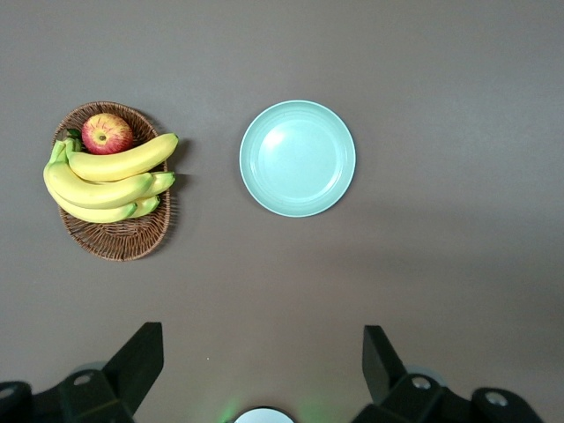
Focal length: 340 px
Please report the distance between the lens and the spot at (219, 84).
It's roughly 58.8 centimetres from the lens.

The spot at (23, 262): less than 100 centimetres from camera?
yes

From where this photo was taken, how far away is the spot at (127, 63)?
I'd estimate 58.6 centimetres.

